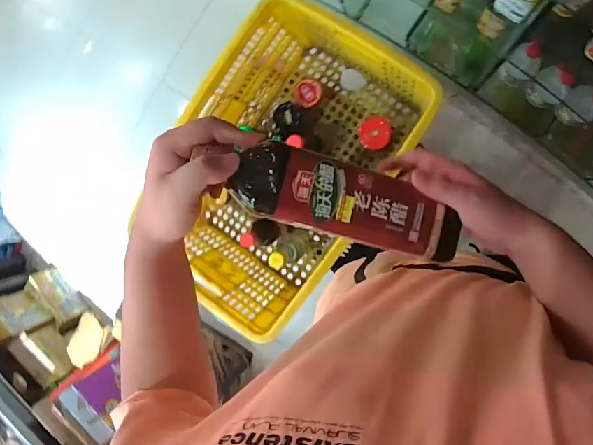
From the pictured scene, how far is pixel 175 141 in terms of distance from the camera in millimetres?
336

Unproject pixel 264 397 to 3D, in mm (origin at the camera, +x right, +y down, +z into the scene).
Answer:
(-24, 123, 287)

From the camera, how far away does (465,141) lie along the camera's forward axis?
4.686 ft

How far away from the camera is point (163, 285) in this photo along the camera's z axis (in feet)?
1.230

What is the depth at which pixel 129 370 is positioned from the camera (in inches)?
15.78

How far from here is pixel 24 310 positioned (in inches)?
64.46

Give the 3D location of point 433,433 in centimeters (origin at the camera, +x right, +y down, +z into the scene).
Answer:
(8.3, 13.1, 23.3)

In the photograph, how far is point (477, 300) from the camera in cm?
38.1

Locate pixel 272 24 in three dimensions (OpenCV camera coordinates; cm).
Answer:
(-5.1, -38.2, 77.0)

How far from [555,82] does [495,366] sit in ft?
2.621

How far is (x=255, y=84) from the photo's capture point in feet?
2.990

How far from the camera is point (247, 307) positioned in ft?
2.769

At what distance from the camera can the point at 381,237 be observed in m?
0.357

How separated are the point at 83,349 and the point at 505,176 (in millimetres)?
1821
